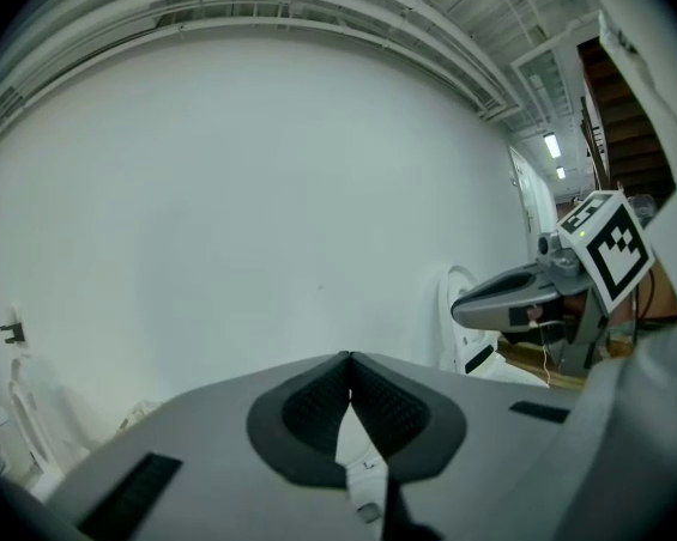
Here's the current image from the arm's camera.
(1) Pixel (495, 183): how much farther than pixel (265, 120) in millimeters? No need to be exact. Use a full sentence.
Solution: The depth of pixel (495, 183) exceeds that of pixel (265, 120) by 713 mm.
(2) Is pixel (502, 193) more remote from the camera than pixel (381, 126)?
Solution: yes
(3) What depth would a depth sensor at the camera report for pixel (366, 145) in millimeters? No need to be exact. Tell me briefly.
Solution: Pixel (366, 145) lies at roughly 760 mm from the camera.
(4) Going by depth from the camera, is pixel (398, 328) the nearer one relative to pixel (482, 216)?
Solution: yes
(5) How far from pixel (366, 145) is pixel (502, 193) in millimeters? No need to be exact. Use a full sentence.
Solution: The real-world distance between pixel (502, 193) and pixel (366, 145) is approximately 1677 mm.
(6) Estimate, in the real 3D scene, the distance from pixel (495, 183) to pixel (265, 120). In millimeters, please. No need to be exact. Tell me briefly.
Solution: distance from pixel (495, 183) to pixel (265, 120) is roughly 1987 mm
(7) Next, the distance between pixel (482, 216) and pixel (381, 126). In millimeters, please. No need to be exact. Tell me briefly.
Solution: From pixel (482, 216) to pixel (381, 126) it is 1026 mm.
